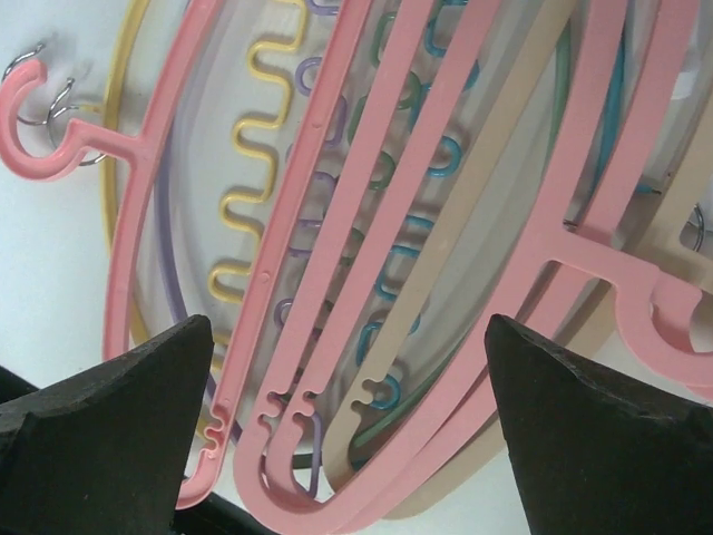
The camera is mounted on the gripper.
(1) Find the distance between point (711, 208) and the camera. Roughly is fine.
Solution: 10 inches, roughly.
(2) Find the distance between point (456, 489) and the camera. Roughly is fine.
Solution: 11 inches, roughly.
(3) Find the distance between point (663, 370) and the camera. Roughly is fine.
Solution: 9 inches, roughly.
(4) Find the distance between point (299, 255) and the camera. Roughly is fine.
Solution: 12 inches, roughly.
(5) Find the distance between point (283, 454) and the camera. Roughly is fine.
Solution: 11 inches, roughly.
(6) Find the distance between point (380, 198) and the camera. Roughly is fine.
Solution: 11 inches, roughly.
